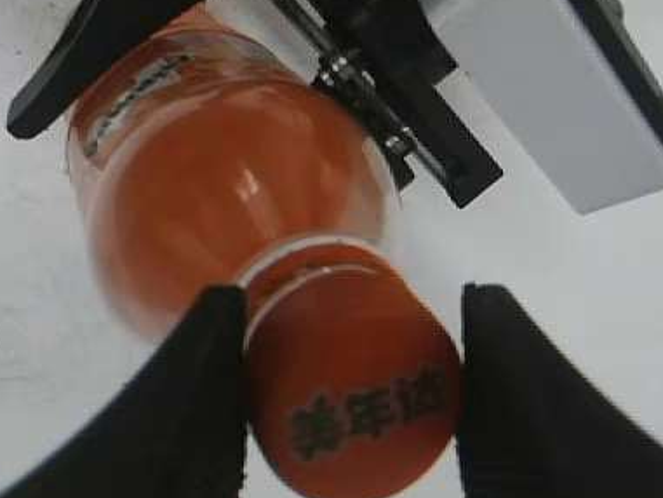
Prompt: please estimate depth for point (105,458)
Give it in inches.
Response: 3.2 inches

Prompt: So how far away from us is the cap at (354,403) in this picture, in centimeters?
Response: 11.5 centimeters

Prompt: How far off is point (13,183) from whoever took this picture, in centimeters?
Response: 32.9 centimeters

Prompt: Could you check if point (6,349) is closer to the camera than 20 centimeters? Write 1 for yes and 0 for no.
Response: 0

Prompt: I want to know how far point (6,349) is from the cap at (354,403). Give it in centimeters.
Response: 26.9 centimeters

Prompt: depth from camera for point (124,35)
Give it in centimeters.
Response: 22.1 centimeters

